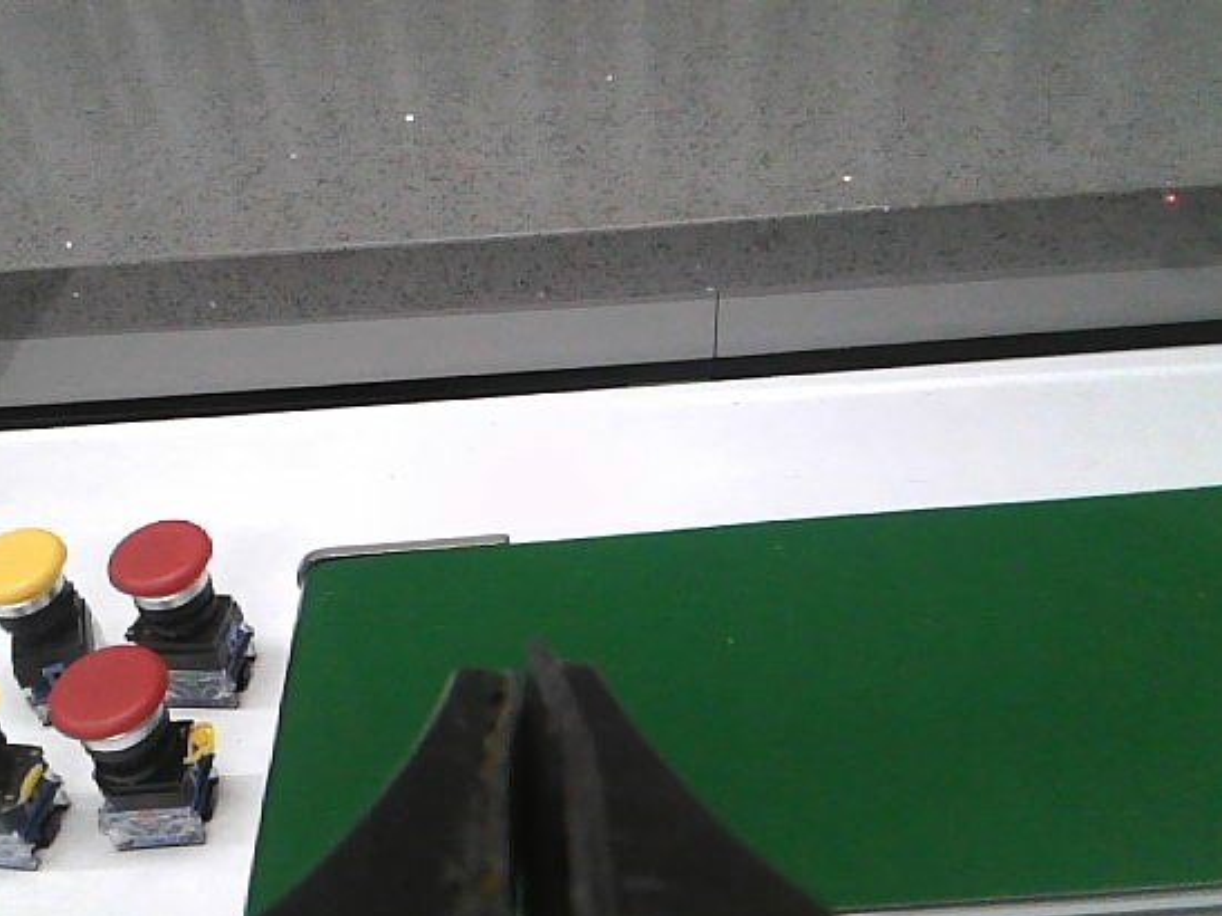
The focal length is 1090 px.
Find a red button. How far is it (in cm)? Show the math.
Pixel: (161, 557)
Opposite edges: (110, 559), (208, 559)
Apparent span = 208 - 110 = 98 px
Actual span ~ 3.7 cm
Distance = focal length * actual span / apparent span = 1090 * 3.7 / 98 = 41.2 cm
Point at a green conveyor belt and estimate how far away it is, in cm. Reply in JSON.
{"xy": [930, 704], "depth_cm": 33.6}
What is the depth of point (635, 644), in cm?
36.4
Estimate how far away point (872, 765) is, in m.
0.321
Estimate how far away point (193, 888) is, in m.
0.385
